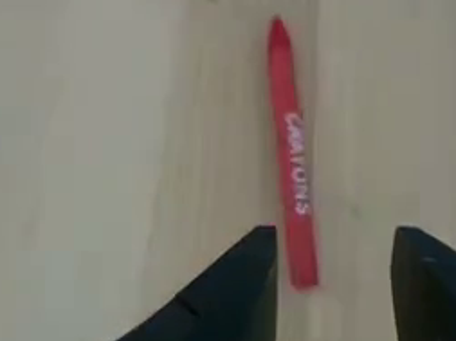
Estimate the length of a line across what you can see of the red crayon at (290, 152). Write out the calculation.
Real size ≈ 9.1 cm
Opposite edges: (277, 17), (305, 289)
Apparent size = √((305 − 277)² + (289 − 17)²) = 273 px
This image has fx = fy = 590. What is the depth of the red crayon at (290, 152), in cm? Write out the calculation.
Distance = focal length × real size / apparent size = 590 × 9.1 / 273 = 19.7 cm
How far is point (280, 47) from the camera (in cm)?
19.4
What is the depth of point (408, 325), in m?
0.089
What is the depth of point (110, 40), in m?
0.198
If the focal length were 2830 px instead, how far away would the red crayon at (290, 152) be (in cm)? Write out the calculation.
Distance = focal length × real size / apparent size = 2830 × 9.1 / 273 = 94.3 cm
